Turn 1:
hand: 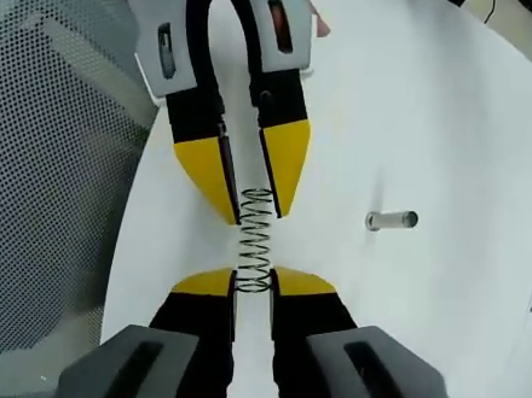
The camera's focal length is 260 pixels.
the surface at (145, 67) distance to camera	9.3 cm.
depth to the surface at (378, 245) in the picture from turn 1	20.5 cm.
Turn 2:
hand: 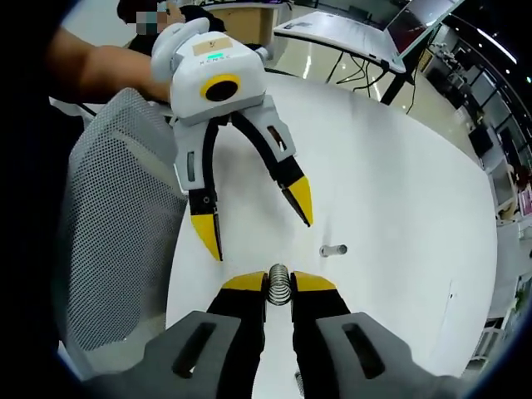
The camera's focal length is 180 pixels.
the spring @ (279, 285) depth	10.6 cm.
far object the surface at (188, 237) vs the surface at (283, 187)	The surface at (188, 237).
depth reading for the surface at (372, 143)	30.6 cm.
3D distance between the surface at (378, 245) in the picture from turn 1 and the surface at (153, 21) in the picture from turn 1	22.4 cm.
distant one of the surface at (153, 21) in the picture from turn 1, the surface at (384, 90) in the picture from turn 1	The surface at (384, 90) in the picture from turn 1.
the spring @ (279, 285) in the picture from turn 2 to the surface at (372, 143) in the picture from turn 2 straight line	32.7 cm.
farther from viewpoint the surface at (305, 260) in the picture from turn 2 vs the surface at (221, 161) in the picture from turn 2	The surface at (221, 161) in the picture from turn 2.
